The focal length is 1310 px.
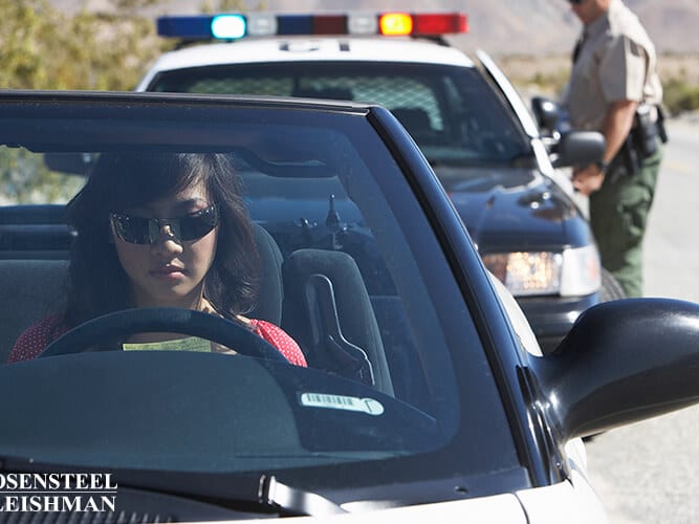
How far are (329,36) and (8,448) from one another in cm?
476

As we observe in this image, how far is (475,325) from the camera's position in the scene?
203 cm

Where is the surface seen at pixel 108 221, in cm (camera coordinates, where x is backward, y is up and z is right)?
(-230, 7, -42)

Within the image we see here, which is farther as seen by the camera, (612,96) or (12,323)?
(612,96)

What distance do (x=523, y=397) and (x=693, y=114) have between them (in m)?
49.6

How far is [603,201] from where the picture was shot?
691cm

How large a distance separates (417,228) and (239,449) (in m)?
0.53

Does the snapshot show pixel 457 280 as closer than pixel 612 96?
Yes

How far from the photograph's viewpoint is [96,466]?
1.84m

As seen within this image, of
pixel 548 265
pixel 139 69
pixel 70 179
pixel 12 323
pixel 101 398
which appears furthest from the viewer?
pixel 139 69

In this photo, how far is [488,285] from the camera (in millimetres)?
2132

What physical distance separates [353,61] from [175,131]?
344 centimetres

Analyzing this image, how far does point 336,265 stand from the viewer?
2261 millimetres

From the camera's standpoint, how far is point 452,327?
2036mm

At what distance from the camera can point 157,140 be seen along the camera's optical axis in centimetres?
233

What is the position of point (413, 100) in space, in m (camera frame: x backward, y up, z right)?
(-6.13, 0.76, 0.30)

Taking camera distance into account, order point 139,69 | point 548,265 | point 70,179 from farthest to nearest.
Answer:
point 139,69
point 70,179
point 548,265

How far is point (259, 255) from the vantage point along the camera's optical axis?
2.26m

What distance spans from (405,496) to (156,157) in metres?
0.85

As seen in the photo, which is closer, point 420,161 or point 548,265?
point 420,161

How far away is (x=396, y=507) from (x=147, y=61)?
1612 centimetres

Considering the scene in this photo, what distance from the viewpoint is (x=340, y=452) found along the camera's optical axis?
187 cm

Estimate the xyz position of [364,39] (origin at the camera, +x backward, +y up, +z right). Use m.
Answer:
(-6.29, 1.07, 0.07)
